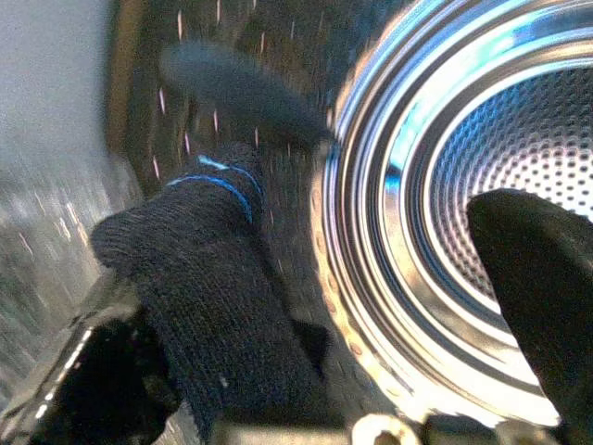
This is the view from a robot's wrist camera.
Q1. The spot at [362, 121] vs the dark sock at [218, 279], which is nearer the lens?
A1. the dark sock at [218, 279]

Q2. Need to know the nearer one: the spot at [473, 235] or the spot at [463, 306].
A2. the spot at [473, 235]

Q3. How far back from the lens is the spot at [330, 226]?
A3. 535 mm

